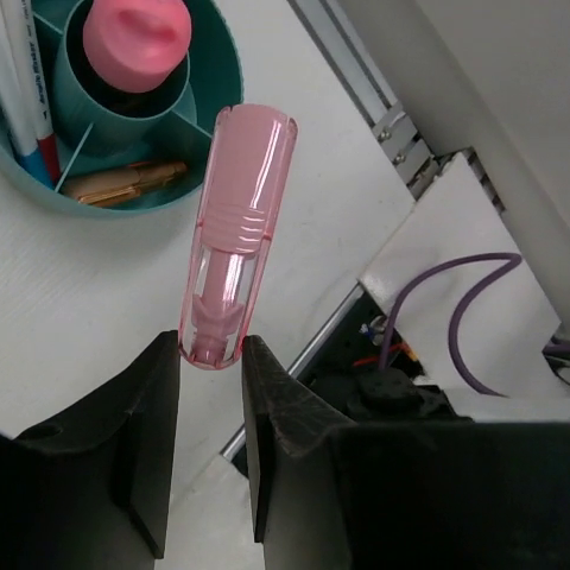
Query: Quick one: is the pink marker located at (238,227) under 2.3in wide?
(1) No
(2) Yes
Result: (2)
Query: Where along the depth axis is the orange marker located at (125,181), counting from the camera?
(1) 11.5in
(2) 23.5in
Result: (1)
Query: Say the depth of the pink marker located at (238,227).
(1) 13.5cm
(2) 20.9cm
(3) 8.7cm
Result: (1)
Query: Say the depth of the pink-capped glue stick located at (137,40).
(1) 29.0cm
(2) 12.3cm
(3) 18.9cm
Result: (3)
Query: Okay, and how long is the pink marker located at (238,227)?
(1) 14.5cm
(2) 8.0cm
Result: (2)
